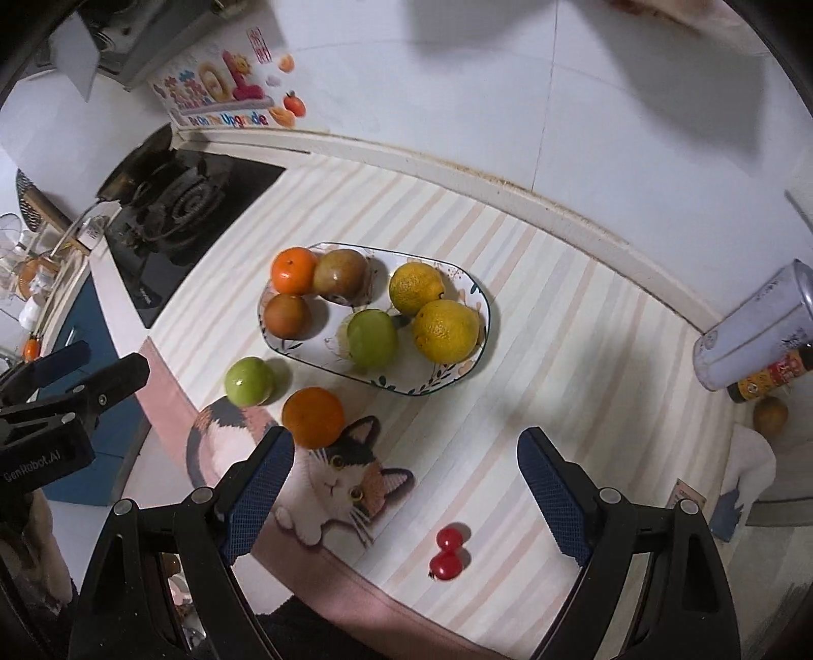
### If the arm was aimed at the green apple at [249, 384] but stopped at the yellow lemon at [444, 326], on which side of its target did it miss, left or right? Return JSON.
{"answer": "right"}

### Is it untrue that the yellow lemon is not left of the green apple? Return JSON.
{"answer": "no"}

